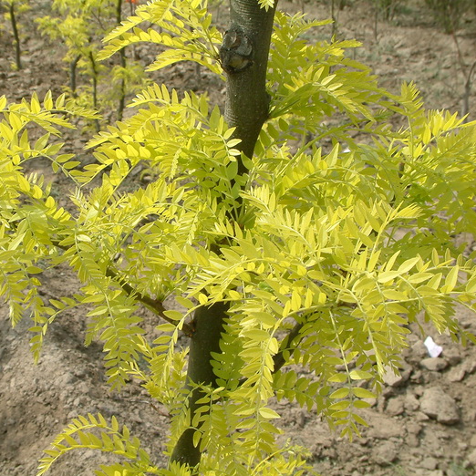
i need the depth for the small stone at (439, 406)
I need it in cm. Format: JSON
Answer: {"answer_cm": 157.8}
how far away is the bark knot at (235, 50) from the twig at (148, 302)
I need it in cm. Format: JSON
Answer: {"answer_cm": 27.2}
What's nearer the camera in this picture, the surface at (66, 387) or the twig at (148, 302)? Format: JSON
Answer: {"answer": "twig at (148, 302)"}
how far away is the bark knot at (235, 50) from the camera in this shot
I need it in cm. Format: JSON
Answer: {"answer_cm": 67.2}
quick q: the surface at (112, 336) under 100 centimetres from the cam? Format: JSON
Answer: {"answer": true}
